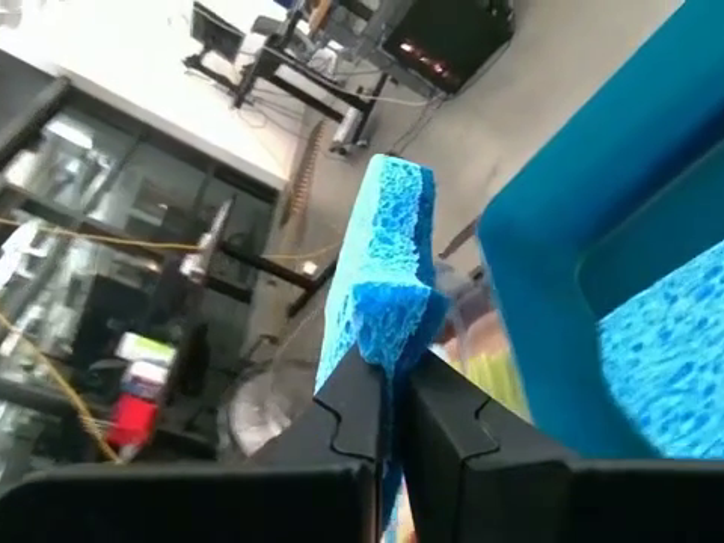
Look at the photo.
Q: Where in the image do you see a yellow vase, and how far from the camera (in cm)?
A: Not found
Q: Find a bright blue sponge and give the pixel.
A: (383, 278)
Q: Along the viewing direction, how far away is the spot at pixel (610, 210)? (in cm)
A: 26.0
